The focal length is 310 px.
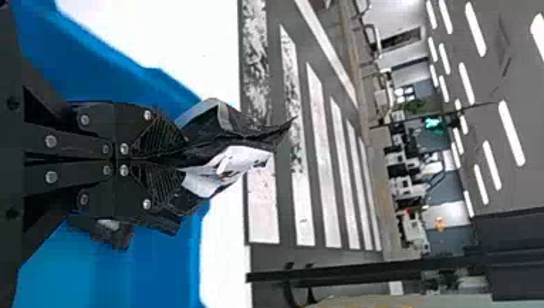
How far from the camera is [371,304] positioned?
6.872ft

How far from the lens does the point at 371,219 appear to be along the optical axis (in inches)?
217.52

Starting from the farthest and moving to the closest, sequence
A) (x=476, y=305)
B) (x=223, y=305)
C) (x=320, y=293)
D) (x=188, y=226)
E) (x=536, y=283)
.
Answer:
(x=320, y=293) > (x=476, y=305) > (x=536, y=283) > (x=223, y=305) > (x=188, y=226)

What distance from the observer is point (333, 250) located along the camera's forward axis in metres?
3.220

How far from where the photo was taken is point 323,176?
3.451 meters

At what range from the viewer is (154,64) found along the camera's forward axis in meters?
0.388

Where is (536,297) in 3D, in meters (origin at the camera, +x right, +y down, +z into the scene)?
(1.026, 0.558, 1.151)

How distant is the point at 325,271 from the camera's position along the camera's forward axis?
142.6 centimetres

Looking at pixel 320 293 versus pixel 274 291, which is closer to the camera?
pixel 274 291

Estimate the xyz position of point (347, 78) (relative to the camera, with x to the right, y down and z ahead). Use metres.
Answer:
(1.554, -1.553, 6.324)

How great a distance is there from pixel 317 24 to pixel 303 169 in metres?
2.961

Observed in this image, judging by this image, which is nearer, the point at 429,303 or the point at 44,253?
the point at 44,253

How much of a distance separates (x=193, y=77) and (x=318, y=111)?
137.17 inches

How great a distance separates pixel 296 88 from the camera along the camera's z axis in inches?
128.13

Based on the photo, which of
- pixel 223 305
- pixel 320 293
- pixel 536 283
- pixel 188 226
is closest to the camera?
pixel 188 226

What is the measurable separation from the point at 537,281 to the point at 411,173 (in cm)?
872.2

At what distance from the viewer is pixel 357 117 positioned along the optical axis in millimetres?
6431

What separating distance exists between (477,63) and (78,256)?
8081mm

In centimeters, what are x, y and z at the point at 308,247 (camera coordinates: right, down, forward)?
(32.2, 81.6, 266.3)

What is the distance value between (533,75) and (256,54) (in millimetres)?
4109

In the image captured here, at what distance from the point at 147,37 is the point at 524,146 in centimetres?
636.9

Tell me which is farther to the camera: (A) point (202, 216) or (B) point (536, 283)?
(B) point (536, 283)

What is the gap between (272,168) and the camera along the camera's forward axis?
235.5cm
